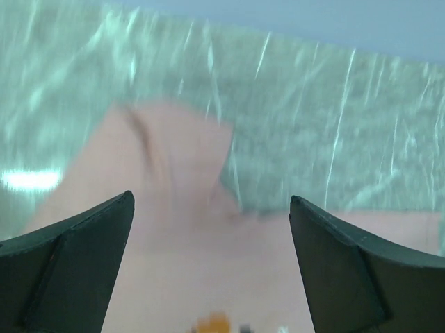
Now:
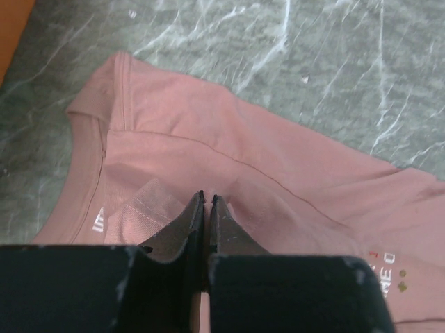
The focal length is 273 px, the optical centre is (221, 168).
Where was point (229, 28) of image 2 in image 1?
hidden
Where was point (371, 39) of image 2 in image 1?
[231, 195]
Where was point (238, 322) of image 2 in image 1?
on the gripper
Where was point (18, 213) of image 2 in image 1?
out of view
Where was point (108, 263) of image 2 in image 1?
on the gripper
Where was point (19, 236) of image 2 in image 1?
out of view
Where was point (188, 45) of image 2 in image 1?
hidden
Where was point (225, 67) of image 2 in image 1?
hidden
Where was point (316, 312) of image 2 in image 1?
on the gripper
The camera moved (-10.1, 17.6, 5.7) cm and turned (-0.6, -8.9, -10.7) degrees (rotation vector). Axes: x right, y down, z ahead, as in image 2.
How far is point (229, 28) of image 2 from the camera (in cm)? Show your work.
In image 1: hidden, so can't triangulate
Depth by eye ~ 26.4 cm
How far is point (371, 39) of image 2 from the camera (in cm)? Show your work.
In image 1: (231, 195)
Lens distortion: small
With the camera's turn undone = (231, 195) rotated by (0.6, 8.9, 10.7) degrees = (269, 198)
Parallax in y = 198 - 39 = 159 px
Pixels from centre = 198 - 168 = 30 px
Depth = (focal length * move down - pixels from centre * move ahead) / parallax = (273 * 17.6 - 30 * 5.7) / 159 = (4804.8 - 171) / 159 = 4633.8 / 159 = 29.1 cm
